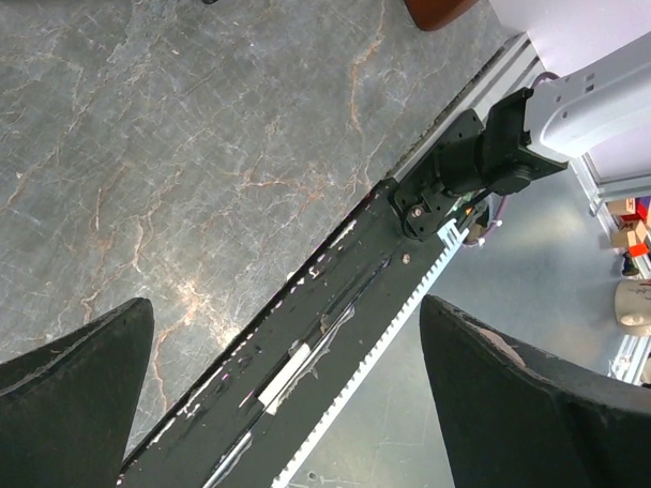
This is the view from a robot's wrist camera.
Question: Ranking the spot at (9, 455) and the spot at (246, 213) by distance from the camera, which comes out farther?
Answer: the spot at (246, 213)

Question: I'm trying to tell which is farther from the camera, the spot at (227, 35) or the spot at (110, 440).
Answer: the spot at (227, 35)

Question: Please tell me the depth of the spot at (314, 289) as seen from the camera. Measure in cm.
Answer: approx. 46.2 centimetres

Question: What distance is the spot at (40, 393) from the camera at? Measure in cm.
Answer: approx. 7.8 centimetres

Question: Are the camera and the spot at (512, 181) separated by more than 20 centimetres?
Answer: yes

